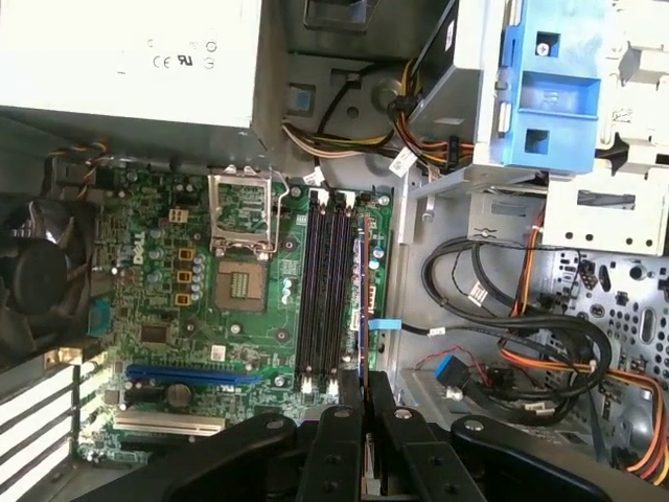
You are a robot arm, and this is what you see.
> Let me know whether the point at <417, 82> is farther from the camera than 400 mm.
no
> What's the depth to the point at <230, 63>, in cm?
19 cm
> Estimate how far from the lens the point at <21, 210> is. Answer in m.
0.22 m
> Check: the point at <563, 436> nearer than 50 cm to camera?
yes
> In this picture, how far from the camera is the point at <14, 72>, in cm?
19 cm
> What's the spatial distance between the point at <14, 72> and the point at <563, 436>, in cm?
36 cm
